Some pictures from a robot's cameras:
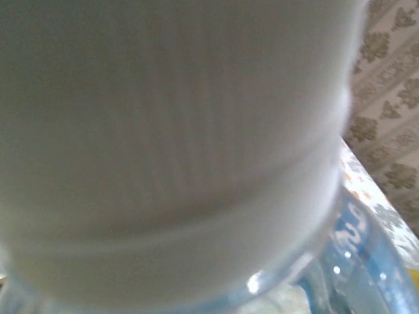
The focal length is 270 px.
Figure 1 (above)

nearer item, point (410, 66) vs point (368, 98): point (410, 66)
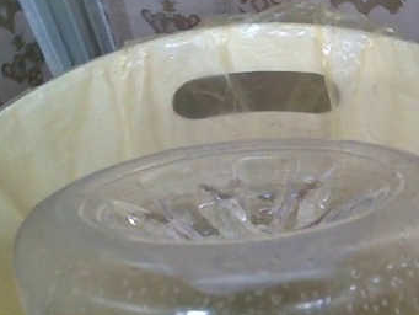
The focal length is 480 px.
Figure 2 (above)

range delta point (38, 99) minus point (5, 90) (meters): -0.13
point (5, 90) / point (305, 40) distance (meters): 0.23
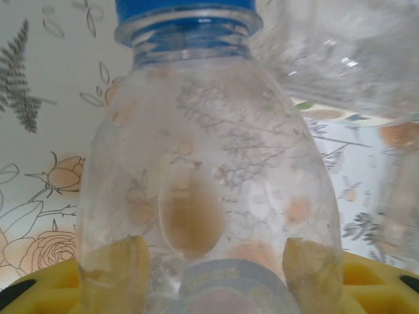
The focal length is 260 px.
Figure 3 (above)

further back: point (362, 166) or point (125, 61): point (362, 166)
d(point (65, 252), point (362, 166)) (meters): 0.20
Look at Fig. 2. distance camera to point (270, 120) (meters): 0.25
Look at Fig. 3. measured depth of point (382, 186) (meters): 0.20
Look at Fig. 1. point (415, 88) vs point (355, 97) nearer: point (415, 88)
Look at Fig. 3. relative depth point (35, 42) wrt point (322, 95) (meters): -0.06
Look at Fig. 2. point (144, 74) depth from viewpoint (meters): 0.24
